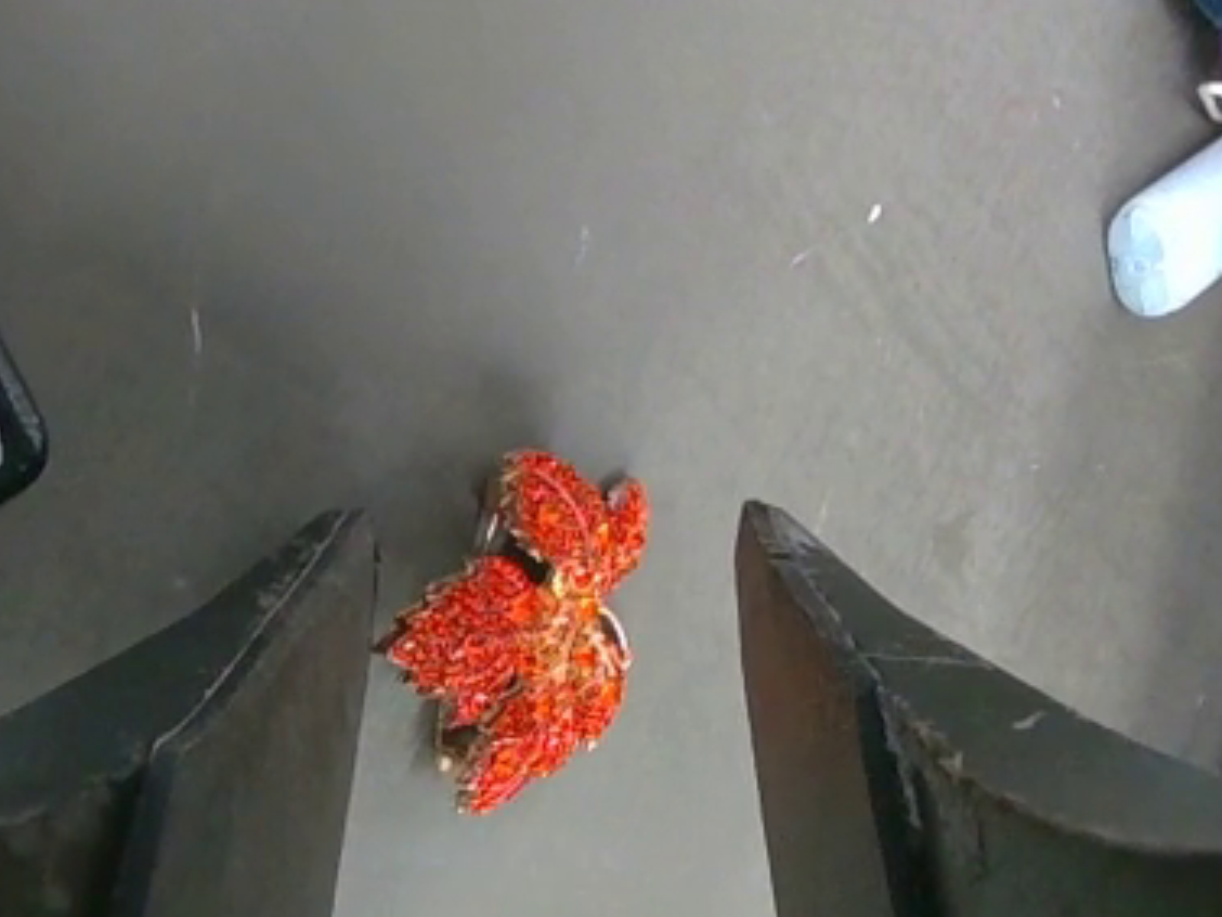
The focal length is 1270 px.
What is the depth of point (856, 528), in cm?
20.8
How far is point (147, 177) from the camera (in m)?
0.134
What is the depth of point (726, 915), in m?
0.202
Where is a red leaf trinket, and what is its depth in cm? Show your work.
Location: (524, 629)
Endpoints: (440, 764), (634, 479)
Size in the image = √((634 - 440)² + (764 - 479)²) = 345 px
Real size ≈ 4.5 cm
Depth = focal length × real size / size in the image = 1270 × 4.5 / 345 = 16.6 cm
